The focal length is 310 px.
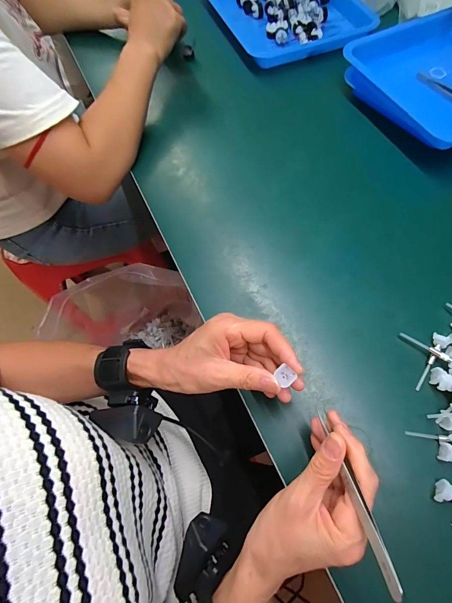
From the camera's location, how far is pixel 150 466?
337mm

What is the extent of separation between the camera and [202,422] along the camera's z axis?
46.2cm

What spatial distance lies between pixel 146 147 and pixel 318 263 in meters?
0.34

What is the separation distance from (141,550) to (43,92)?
48.4 cm

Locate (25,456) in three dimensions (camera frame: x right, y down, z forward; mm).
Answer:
(-130, 105, 235)

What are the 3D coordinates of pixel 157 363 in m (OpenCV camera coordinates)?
(-0.055, 0.055, 0.289)

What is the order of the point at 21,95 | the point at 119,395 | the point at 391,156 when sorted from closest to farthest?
the point at 119,395
the point at 21,95
the point at 391,156

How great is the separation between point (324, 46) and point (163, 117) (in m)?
0.32

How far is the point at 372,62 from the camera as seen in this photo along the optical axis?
47.6 centimetres

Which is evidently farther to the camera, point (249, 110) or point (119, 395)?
point (249, 110)

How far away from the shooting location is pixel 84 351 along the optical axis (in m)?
0.34

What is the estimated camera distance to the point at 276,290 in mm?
372

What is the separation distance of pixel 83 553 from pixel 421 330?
360 millimetres

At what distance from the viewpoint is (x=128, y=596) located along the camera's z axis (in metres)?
0.23

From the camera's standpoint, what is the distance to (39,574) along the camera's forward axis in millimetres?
203

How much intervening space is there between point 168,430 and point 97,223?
0.43 metres

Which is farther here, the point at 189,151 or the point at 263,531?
the point at 189,151

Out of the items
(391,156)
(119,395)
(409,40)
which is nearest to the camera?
(119,395)

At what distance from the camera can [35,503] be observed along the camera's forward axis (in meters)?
0.22

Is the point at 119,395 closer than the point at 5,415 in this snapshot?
No

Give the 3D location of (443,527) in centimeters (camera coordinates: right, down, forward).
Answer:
(19.8, 20.5, 24.6)

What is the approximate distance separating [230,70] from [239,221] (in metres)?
0.33

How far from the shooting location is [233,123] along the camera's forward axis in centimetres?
51.7
